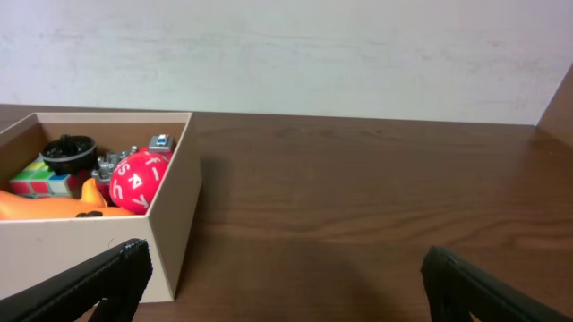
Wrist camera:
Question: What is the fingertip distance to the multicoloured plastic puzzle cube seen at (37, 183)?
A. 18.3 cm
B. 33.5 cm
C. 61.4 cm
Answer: B.

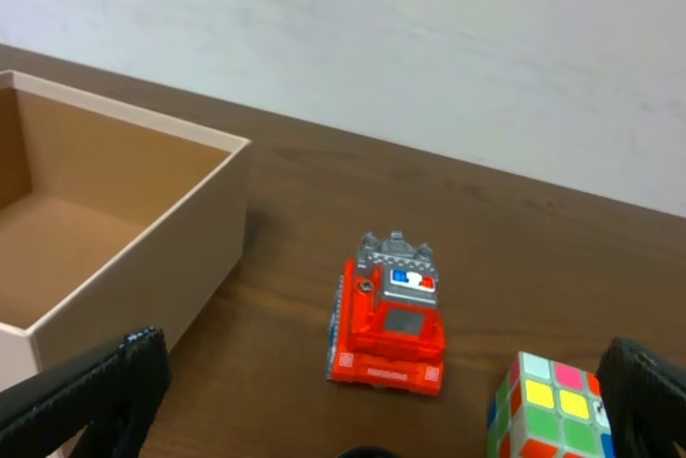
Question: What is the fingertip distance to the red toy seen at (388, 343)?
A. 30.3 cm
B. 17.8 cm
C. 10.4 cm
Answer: B.

